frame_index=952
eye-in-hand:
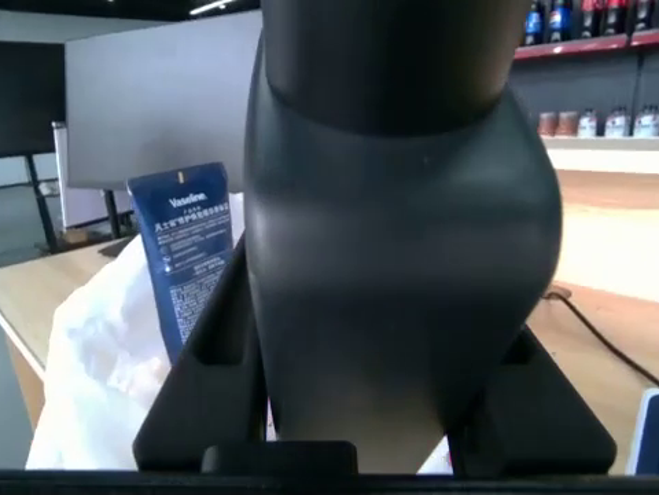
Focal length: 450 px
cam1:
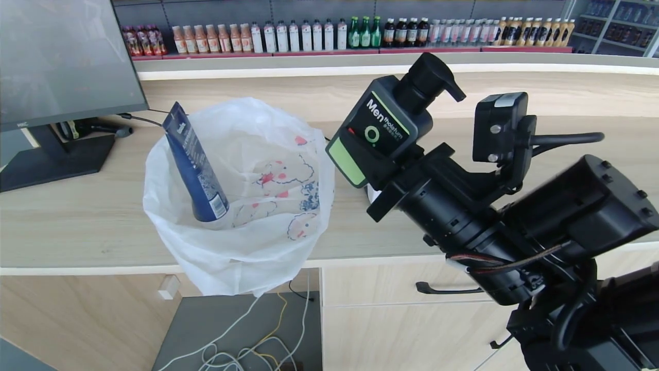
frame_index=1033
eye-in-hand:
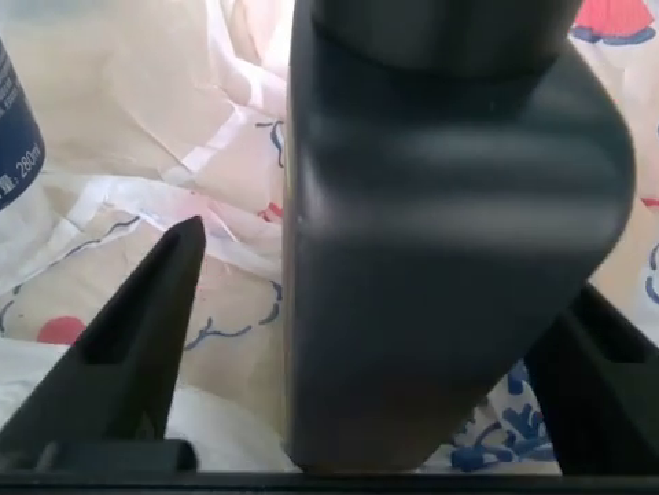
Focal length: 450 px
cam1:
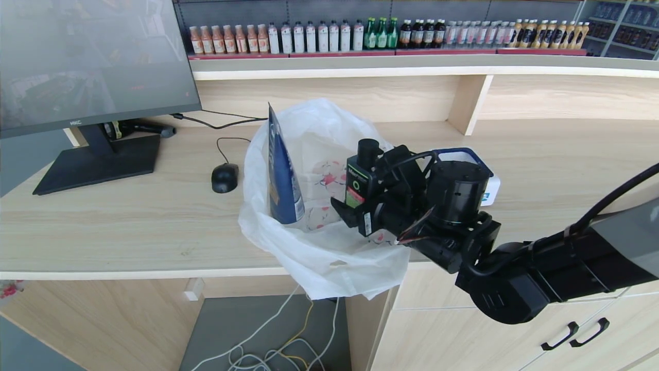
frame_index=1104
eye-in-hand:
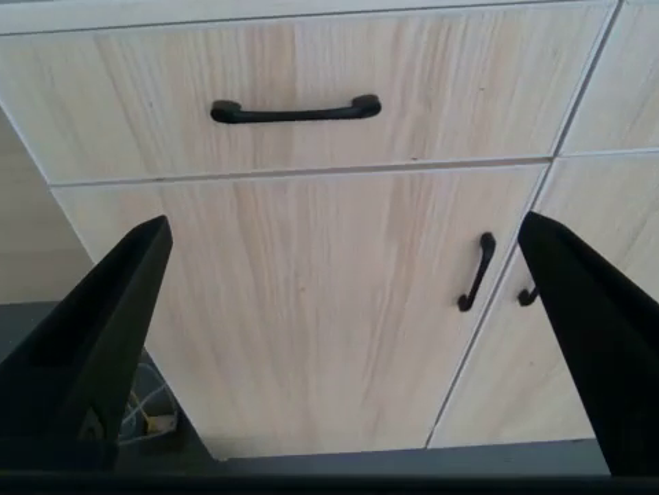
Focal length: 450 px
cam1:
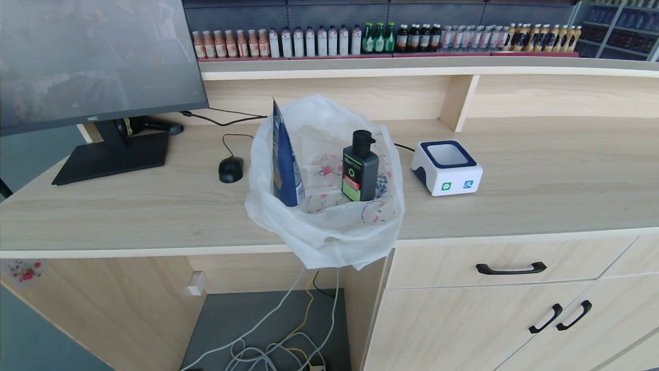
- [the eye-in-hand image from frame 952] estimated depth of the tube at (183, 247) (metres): 0.336
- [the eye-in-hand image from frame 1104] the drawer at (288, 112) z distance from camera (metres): 0.361
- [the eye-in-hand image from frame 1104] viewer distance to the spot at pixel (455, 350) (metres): 0.741
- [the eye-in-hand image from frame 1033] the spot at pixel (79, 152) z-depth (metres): 0.176
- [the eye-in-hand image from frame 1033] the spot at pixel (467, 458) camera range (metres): 0.122
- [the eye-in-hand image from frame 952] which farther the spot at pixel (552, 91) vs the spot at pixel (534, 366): spot at pixel (552, 91)
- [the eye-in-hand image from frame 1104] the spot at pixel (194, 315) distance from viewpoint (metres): 0.584
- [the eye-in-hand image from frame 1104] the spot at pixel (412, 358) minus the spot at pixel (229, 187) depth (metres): 0.315
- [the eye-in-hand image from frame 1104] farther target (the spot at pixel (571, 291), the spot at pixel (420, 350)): spot at pixel (420, 350)
